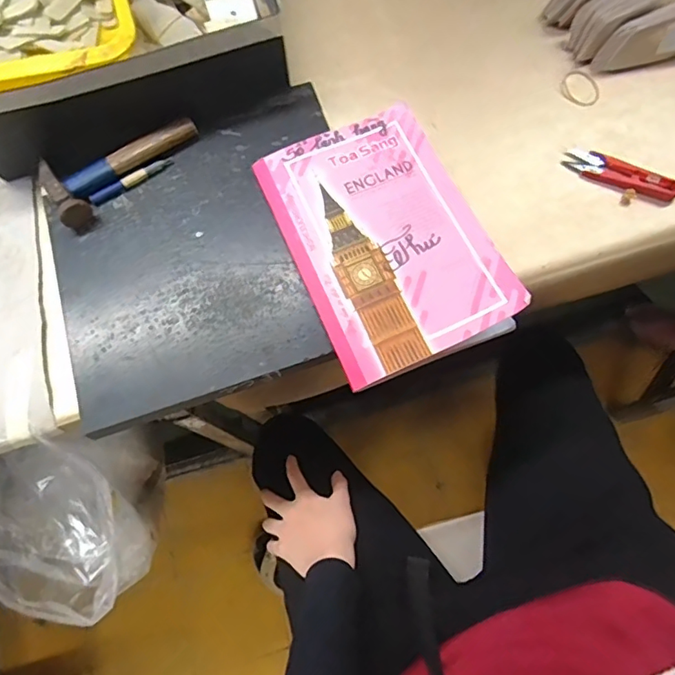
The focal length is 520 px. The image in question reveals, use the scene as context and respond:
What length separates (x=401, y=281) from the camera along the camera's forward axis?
46.0 cm

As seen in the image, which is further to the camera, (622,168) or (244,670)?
(244,670)

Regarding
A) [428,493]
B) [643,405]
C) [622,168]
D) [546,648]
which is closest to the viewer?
[546,648]

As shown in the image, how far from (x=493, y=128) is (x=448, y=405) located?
67.0 cm

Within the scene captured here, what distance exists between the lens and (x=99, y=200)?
0.508 meters

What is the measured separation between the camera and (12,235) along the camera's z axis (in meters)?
0.531

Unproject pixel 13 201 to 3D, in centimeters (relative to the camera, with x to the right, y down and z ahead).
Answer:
(-34.3, -14.4, 54.5)

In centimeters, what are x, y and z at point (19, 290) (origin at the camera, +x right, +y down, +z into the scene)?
(-31.5, -4.7, 51.2)

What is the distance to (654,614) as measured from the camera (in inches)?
18.19

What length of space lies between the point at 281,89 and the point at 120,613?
1025 mm

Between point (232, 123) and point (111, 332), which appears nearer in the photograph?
point (111, 332)

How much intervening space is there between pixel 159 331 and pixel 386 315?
20.5 centimetres

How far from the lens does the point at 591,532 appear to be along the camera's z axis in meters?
0.561

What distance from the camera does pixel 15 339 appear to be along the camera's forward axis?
48.9cm

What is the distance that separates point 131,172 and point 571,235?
17.56 inches

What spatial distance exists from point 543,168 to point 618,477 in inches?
13.78

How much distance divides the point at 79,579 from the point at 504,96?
0.698 metres

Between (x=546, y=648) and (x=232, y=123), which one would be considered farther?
(x=232, y=123)

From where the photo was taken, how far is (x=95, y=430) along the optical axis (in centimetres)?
45.1

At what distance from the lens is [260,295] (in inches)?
18.96

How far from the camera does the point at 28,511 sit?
0.584 m

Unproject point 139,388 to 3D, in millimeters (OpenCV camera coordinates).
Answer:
(-174, 45, 457)

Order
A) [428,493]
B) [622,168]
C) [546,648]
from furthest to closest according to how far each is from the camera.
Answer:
1. [428,493]
2. [622,168]
3. [546,648]
